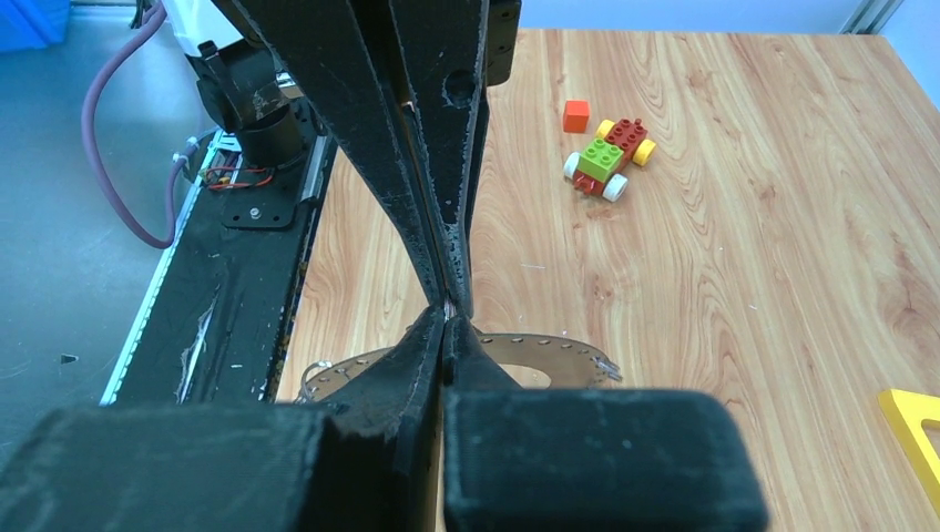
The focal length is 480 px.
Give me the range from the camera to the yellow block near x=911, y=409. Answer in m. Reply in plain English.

Along the camera's viewing axis, the yellow block near x=911, y=409 is 0.361 m out.

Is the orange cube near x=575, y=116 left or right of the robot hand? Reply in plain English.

To center on the orange cube near x=575, y=116, the arm must translate right.

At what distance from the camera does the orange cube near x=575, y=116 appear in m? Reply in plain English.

The distance from the camera to the orange cube near x=575, y=116 is 0.528 m.

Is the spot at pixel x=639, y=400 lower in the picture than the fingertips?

Yes.

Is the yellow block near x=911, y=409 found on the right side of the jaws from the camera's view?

Yes.

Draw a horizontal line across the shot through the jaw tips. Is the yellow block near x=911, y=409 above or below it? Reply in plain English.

In the shot, the yellow block near x=911, y=409 is below the jaw tips.

